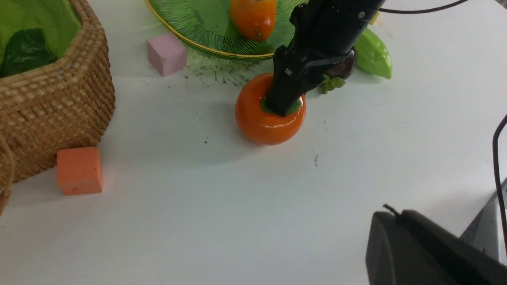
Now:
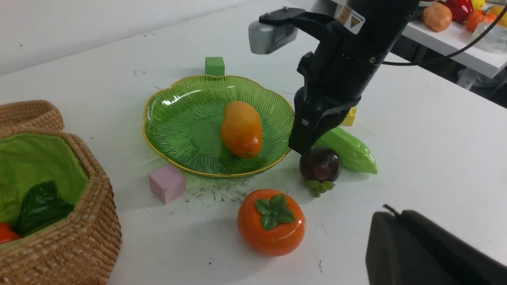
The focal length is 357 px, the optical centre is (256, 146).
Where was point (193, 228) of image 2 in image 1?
[191, 106]
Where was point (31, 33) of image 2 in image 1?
out of view
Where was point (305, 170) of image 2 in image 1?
hidden
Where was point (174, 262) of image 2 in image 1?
[169, 136]
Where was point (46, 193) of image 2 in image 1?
[33, 42]
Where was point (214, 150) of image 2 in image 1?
[220, 27]
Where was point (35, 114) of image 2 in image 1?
out of view
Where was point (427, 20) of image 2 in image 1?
out of view
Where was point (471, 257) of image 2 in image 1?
on the gripper
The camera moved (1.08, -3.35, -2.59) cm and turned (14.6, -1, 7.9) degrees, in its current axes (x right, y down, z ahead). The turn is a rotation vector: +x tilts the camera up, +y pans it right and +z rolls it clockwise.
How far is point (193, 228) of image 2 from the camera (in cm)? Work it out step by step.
Same point in image 1: (191, 106)
Lens distortion: small
With the camera's turn undone = (191, 106) rotated by (-14.6, 1, -7.9) degrees = (198, 206)
Disparity in y = 206 - 228 = -22 px
Pixels from centre = 206 - 146 = 60 px
Depth = (focal length * move down - pixels from centre * move ahead) / disparity = (357 * (-3.35) - 60 * (-2.59)) / (-22) = (-1195.95 - (-155.4)) / (-22) = -1040.55 / (-22) = 47.3 cm
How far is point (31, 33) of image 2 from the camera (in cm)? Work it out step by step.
Same point in image 1: out of view, so can't triangulate
Estimated depth ≈ 63.9 cm
